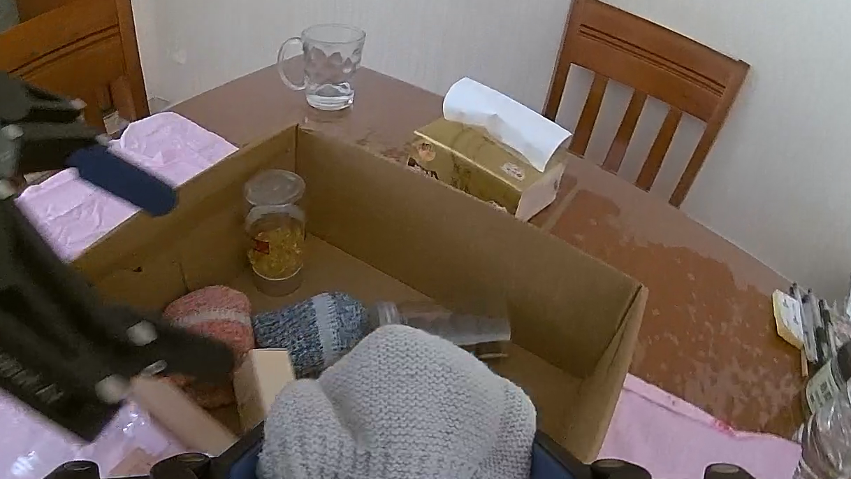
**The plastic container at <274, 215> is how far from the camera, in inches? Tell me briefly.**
The estimated depth of the plastic container at <274, 215> from the camera is 13.2in.

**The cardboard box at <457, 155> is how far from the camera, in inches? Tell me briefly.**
The estimated depth of the cardboard box at <457, 155> from the camera is 18.6in.

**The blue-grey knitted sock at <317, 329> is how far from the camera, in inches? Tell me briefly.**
The estimated depth of the blue-grey knitted sock at <317, 329> from the camera is 13.0in.

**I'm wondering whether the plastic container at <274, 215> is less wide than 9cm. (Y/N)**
Y.

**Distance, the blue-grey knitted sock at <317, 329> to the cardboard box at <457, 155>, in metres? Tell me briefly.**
The distance from the blue-grey knitted sock at <317, 329> to the cardboard box at <457, 155> is 0.238m.

